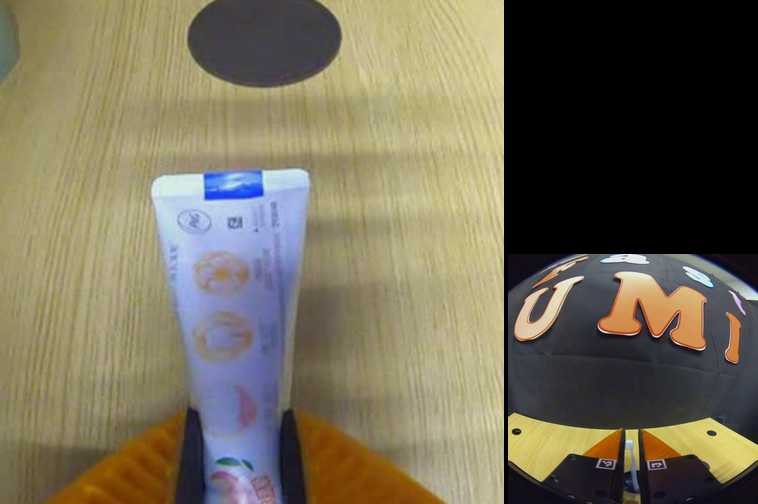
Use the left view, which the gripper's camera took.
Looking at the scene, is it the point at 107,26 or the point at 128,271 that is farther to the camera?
the point at 107,26

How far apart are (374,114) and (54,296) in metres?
0.195

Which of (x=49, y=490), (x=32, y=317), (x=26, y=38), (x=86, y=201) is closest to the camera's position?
(x=49, y=490)

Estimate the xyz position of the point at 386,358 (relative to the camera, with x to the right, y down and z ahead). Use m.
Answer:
(0.057, 0.053, 0.228)

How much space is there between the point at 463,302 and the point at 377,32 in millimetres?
196

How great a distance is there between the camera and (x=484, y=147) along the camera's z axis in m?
0.272

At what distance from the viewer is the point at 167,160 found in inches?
10.85

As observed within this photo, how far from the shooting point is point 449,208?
0.845 feet

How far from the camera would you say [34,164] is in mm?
278

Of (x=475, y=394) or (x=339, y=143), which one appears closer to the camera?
(x=475, y=394)

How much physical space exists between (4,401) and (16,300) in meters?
0.055

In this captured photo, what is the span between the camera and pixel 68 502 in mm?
101

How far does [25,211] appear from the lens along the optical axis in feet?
0.871

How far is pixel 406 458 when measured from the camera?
0.684ft

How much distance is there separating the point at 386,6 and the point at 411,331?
0.241 meters

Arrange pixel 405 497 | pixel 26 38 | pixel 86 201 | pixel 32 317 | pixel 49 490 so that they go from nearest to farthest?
1. pixel 405 497
2. pixel 49 490
3. pixel 32 317
4. pixel 86 201
5. pixel 26 38

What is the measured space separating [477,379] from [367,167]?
12.8cm

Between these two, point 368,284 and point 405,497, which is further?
point 368,284

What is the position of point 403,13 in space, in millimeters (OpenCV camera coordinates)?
(102, -174, 320)

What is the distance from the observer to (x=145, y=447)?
5.09 inches

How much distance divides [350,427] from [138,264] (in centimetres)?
12.5

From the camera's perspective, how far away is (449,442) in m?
0.210

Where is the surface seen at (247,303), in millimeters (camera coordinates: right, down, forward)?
(-1, 12, 116)
